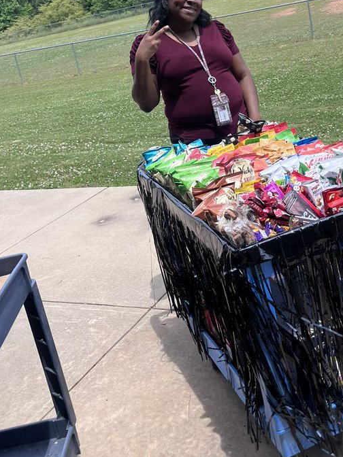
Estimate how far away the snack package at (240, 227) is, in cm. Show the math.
Endpoints: (225, 207), (254, 243)
Real span ≈ 17.3 cm
Span in the image = √((254 − 225)² + (243 − 207)²) = 46 px
Focal length ≈ 670 px
Distance = focal length × real span / span in the image = 670 × 17.3 / 46 = 252.0 cm
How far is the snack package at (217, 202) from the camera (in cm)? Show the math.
Endpoints: (229, 186), (202, 220)
Real span ≈ 17.0 cm
Span in the image = √((229 − 202)² + (220 − 186)²) = 43 px
Distance = focal length × real span / span in the image = 670 × 17.0 / 43 = 264.9 cm
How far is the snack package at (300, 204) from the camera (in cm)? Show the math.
Endpoints: (287, 192), (316, 219)
Real span ≈ 14.5 cm
Span in the image = √((316 − 287)² + (219 − 192)²) = 40 px
Distance = focal length × real span / span in the image = 670 × 14.5 / 40 = 242.9 cm
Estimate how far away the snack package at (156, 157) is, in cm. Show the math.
Endpoints: (143, 160), (173, 147)
Real span ≈ 17.9 cm
Span in the image = √((173 − 143)² + (160 − 147)²) = 33 px
Distance = focal length × real span / span in the image = 670 × 17.9 / 33 = 363.4 cm
